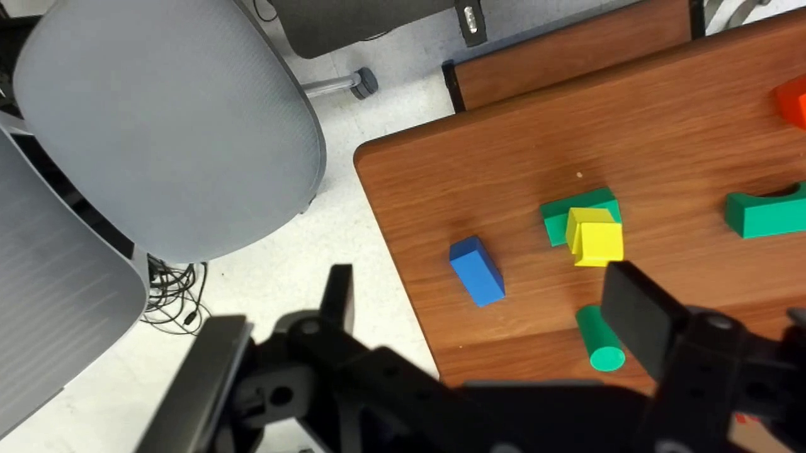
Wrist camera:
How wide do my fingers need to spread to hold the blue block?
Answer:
about 36mm
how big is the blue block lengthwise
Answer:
about 67mm
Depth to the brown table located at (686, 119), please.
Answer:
about 371mm
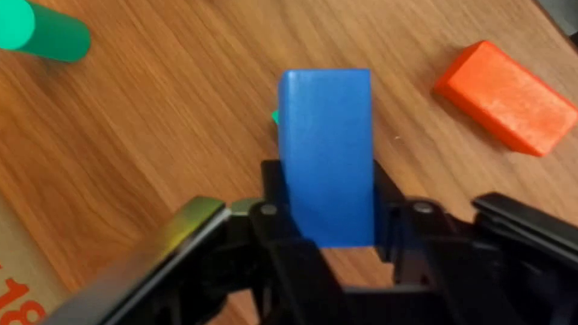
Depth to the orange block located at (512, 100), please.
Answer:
about 220mm
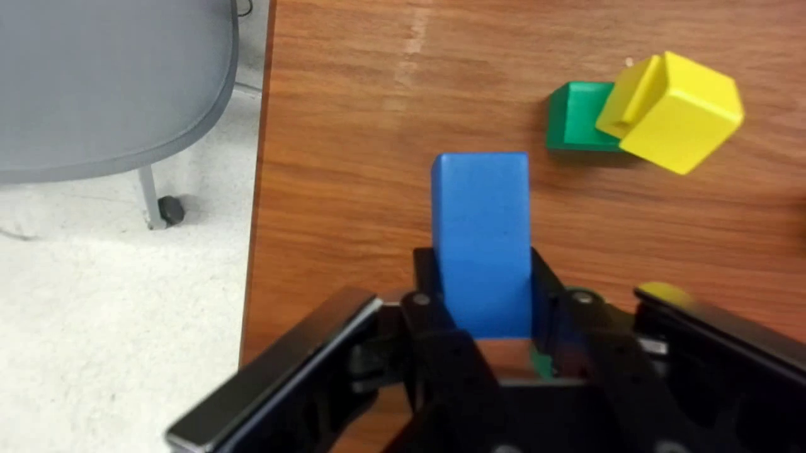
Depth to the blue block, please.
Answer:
about 154mm
